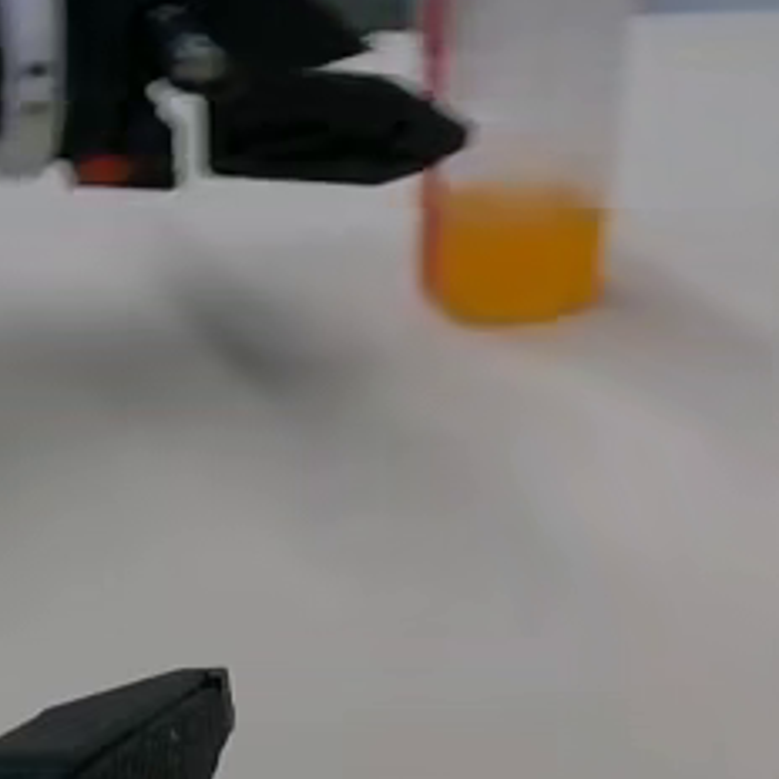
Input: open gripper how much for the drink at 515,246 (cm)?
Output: Approximately 5.4 cm
